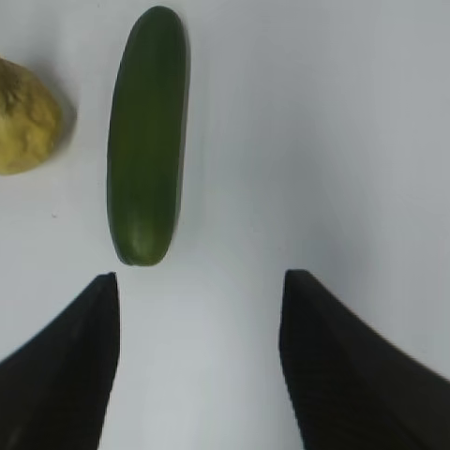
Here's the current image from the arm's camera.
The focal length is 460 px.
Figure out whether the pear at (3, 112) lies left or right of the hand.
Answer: For the pear at (3, 112), it's left.
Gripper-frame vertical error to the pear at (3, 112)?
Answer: Target offset 0.011 m up.
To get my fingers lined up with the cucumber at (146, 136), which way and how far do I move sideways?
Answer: Best guess: 0.030 m left.
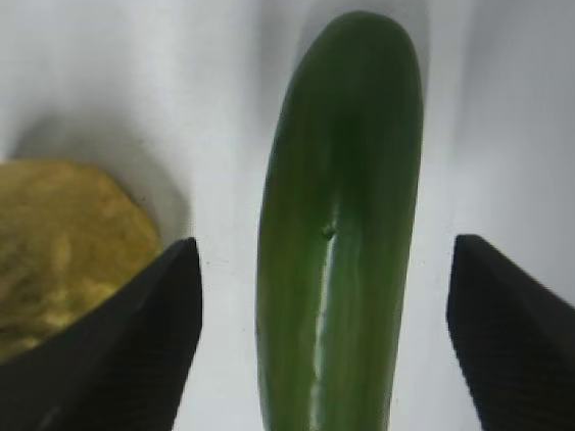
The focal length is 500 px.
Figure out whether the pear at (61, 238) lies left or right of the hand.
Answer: For the pear at (61, 238), it's left.
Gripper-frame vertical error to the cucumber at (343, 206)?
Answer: Target offset 0.008 m up.
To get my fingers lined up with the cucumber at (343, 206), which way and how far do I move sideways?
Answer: Best guess: 0.006 m right.
